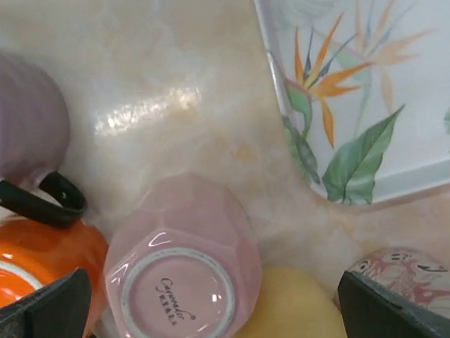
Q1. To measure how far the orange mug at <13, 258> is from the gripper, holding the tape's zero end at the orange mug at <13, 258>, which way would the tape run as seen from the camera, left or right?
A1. Right

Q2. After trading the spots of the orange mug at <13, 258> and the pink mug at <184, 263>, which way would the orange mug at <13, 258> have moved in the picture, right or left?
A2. Right

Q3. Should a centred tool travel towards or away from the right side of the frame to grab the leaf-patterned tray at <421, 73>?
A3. Towards

